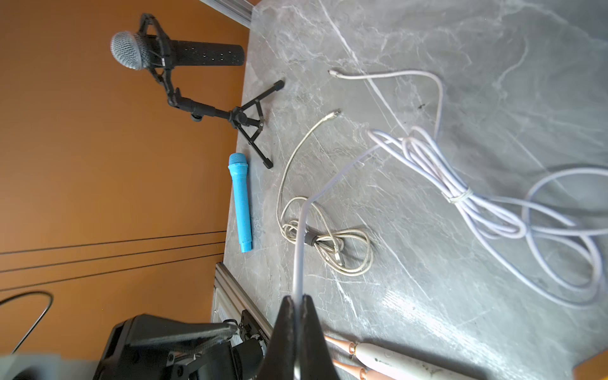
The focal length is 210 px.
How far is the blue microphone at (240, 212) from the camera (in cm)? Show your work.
Actual size ≈ 23.3 cm
Opposite edges: (237, 153), (243, 252)
Apparent size = √((243 − 237)² + (252 − 153)²) = 99 px
Distance = focal length × actual size ÷ apparent size = 210 × 23.3 ÷ 99 = 49.4 cm
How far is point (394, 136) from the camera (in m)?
0.274
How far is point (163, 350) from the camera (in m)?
0.185
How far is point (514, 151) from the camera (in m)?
0.191
